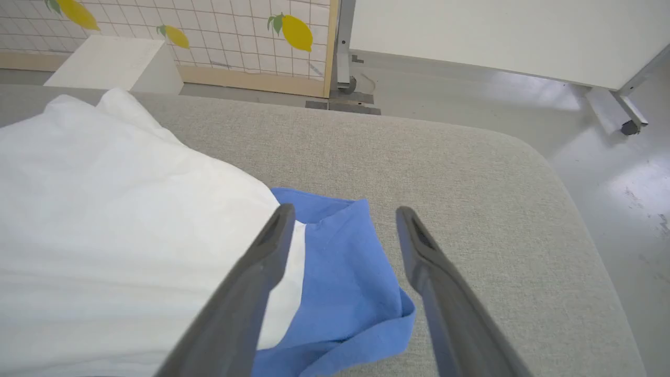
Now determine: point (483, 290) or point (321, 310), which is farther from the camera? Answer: Point (483, 290).
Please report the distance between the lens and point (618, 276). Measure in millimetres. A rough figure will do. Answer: 632 millimetres.
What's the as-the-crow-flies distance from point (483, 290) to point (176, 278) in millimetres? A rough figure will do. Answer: 249 millimetres.
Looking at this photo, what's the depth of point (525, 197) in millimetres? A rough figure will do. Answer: 297 millimetres.
